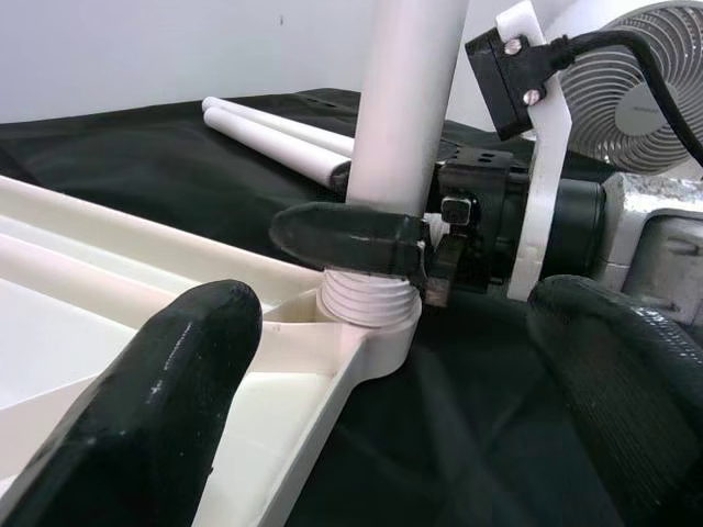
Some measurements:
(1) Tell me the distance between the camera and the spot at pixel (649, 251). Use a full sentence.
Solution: From the viewpoint of this photo, the spot at pixel (649, 251) is 16.7 cm away.
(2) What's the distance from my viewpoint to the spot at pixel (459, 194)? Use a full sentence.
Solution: The spot at pixel (459, 194) sits 19.1 cm from the camera.
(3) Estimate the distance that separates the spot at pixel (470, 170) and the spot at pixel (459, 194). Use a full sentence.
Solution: The distance separating the spot at pixel (470, 170) and the spot at pixel (459, 194) is roughly 1.1 cm.
